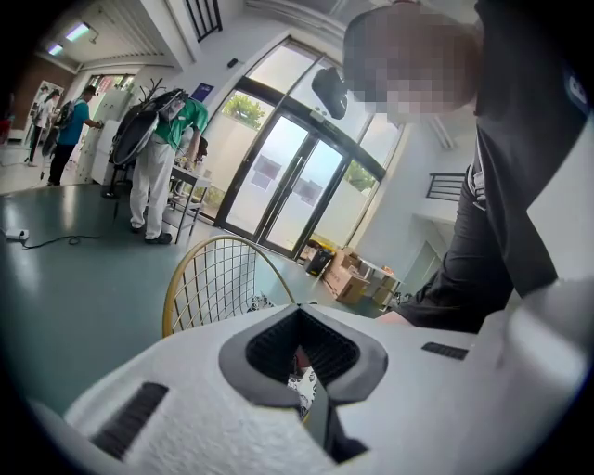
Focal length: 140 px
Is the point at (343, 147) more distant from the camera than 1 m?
yes
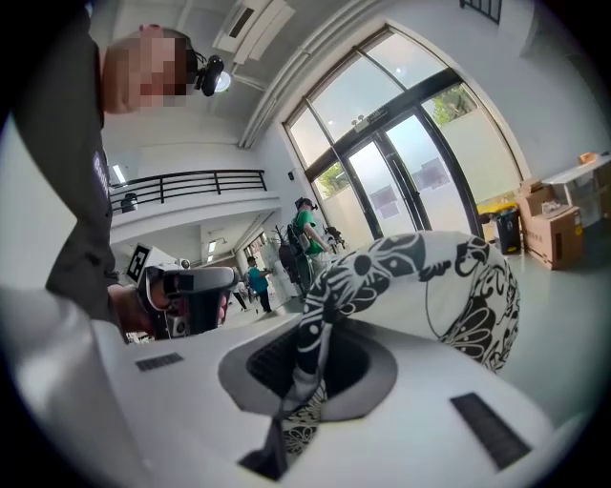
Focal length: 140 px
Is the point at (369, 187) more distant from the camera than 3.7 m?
no
